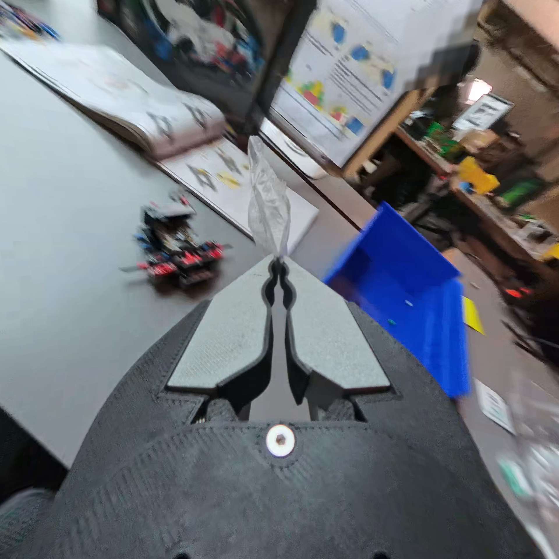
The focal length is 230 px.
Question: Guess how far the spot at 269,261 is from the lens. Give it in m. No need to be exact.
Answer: 0.12 m

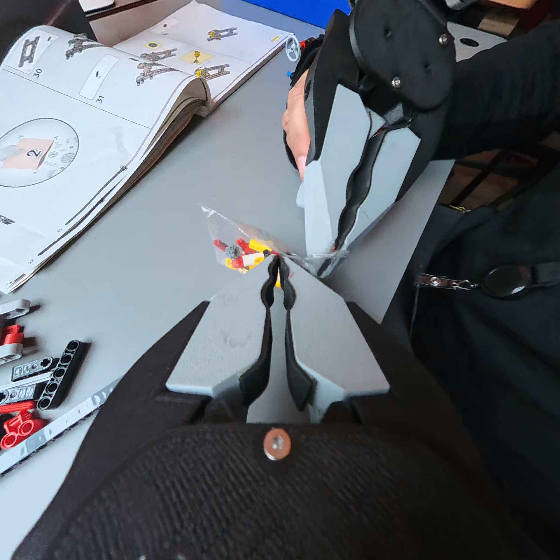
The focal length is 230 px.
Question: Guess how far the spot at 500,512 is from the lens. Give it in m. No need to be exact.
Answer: 0.04 m

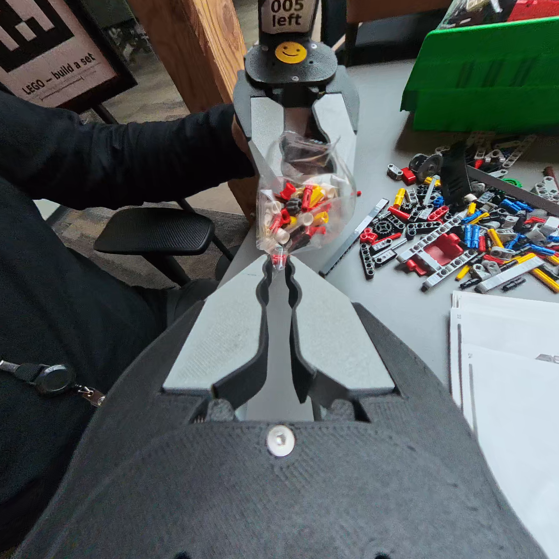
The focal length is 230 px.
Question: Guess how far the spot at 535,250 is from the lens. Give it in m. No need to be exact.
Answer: 0.20 m

